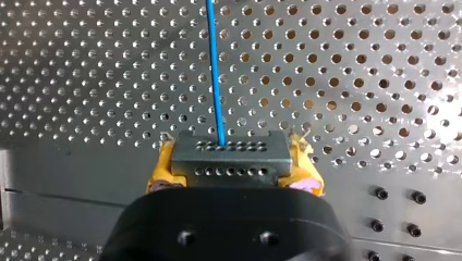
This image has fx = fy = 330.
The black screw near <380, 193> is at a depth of 11.3 inches.
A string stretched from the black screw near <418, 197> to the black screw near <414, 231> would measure 1.2 inches.
